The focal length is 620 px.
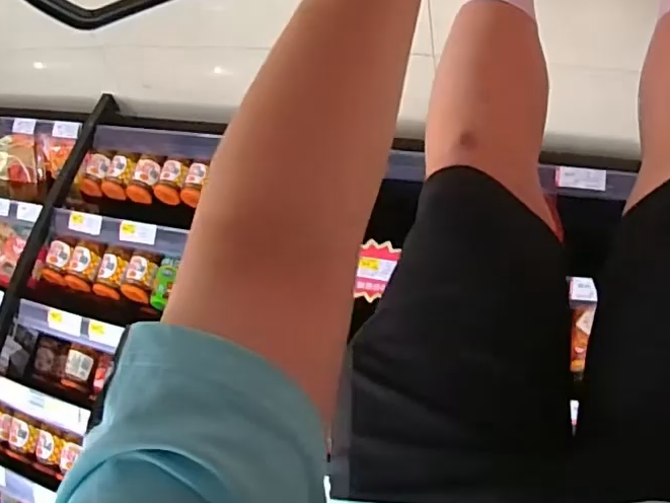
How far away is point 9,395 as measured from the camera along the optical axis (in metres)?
1.195

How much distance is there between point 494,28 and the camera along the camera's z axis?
622mm

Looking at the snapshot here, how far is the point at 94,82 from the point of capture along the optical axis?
4.754ft

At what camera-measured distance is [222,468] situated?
213 millimetres

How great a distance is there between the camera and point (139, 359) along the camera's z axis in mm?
250

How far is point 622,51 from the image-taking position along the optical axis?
89.0 cm

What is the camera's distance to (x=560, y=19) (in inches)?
36.46

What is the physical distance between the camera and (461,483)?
43.6cm

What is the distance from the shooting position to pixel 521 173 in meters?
0.566
